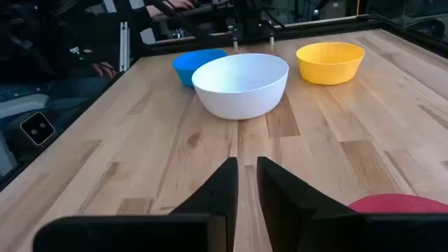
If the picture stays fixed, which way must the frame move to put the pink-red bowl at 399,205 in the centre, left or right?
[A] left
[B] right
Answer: [B] right
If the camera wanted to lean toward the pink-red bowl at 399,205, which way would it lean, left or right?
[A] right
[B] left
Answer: [A] right
